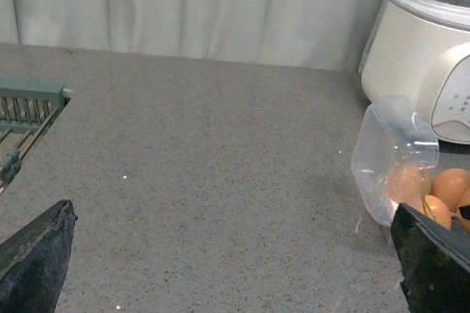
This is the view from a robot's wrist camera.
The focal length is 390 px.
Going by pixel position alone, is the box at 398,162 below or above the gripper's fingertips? above
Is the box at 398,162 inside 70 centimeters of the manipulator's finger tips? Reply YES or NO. YES
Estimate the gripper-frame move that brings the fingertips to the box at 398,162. 16.9 centimeters right / 11.5 centimeters down / 20.3 centimeters forward
